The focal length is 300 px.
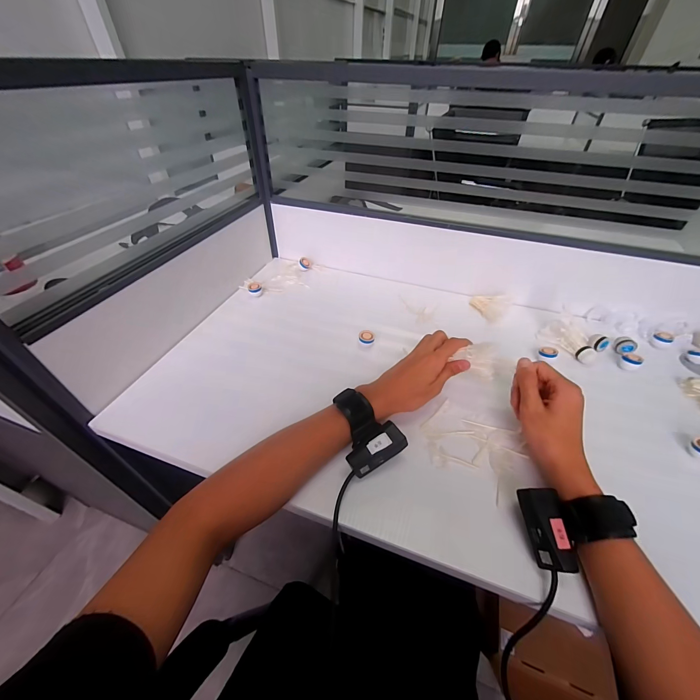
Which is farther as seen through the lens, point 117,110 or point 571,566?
point 117,110

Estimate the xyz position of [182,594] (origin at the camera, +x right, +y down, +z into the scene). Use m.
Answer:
(-0.130, 0.189, 0.236)

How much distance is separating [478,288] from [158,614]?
75.7cm

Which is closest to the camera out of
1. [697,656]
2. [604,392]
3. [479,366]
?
[697,656]

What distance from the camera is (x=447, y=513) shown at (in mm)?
337

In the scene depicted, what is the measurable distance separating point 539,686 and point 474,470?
77.4cm

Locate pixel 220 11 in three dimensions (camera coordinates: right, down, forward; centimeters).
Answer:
(-51.3, -134.3, 120.6)

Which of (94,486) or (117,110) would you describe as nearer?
(117,110)

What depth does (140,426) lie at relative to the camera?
45.8cm

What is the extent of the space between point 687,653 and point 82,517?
1.40 meters

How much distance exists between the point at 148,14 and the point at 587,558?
1.71m

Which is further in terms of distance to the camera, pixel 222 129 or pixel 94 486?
pixel 222 129

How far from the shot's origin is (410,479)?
1.180 feet

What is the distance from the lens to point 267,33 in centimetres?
137.9

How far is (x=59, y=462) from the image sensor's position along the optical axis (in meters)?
0.93

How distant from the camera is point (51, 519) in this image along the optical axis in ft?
3.15

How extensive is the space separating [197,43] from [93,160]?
73.9 centimetres

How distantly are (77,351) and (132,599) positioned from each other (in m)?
0.30

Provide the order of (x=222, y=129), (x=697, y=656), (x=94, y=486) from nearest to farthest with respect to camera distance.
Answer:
(x=697, y=656) < (x=94, y=486) < (x=222, y=129)

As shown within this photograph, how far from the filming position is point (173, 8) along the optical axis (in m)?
1.06

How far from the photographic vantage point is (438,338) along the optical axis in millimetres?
432

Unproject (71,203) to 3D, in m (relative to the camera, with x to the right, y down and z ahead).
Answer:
(-0.732, -0.385, 0.798)

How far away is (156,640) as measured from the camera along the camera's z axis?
21.1 cm
